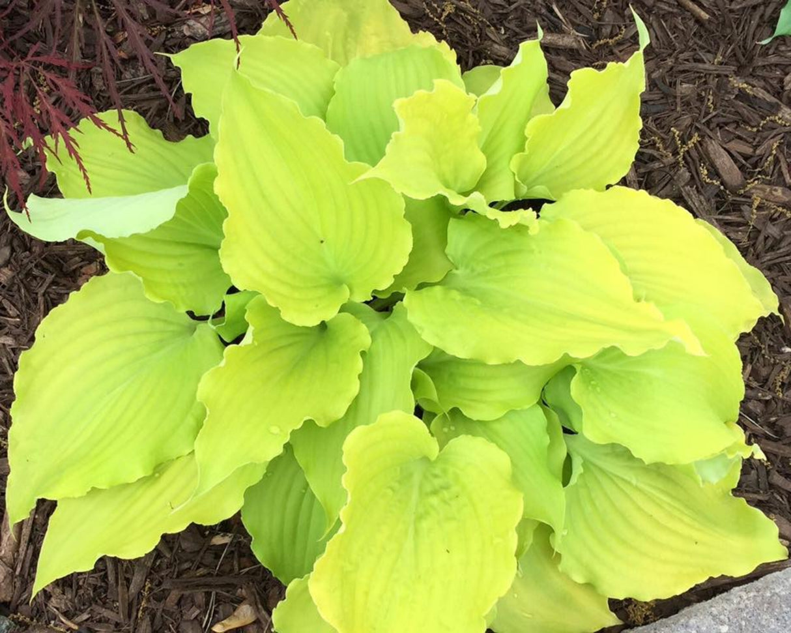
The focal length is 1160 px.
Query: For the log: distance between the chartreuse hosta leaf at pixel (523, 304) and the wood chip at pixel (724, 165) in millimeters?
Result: 347 mm
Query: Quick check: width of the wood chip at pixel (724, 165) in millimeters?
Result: 18 mm
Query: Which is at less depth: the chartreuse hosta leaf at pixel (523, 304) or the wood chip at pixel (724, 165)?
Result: the chartreuse hosta leaf
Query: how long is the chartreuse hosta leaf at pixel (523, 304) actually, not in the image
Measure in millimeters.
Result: 199 mm
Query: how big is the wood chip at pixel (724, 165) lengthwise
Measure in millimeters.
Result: 55 mm
